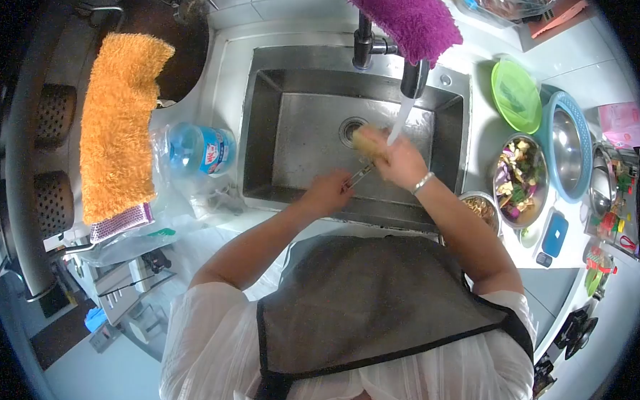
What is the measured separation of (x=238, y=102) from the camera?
52.7cm

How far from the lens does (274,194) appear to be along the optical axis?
776 millimetres

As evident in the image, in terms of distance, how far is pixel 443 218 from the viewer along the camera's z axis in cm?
33.5

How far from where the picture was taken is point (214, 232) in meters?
1.674

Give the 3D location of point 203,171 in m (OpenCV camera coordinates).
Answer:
(-0.255, -0.063, 0.429)

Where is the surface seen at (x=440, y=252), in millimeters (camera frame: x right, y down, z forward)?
(209, 89, 331)

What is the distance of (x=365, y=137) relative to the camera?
0.415 meters

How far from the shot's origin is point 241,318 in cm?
21.6

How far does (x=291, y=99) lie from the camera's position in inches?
28.58

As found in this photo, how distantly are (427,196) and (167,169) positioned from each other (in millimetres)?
417

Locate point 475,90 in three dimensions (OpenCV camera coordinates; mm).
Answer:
(422, -302, 429)

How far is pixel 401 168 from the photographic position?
385 millimetres

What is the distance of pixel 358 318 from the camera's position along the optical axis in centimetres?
20.4

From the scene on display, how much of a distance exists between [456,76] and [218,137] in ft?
2.089
